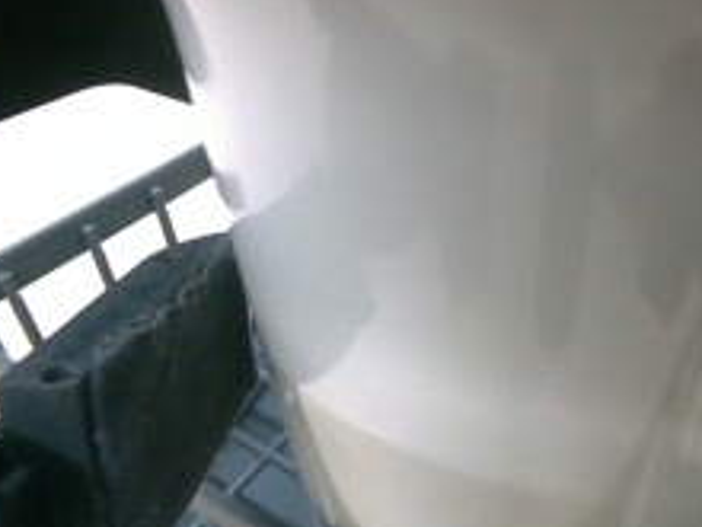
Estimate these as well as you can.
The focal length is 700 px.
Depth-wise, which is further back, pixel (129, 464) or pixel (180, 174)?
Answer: pixel (180, 174)
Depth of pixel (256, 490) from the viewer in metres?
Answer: 0.206 m
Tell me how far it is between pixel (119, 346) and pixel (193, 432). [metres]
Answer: 0.017 m
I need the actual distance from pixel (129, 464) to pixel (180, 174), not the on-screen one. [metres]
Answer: 0.143 m
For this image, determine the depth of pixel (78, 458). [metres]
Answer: 0.069 m
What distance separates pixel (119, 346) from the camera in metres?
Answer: 0.072 m
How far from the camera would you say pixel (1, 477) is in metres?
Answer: 0.070 m
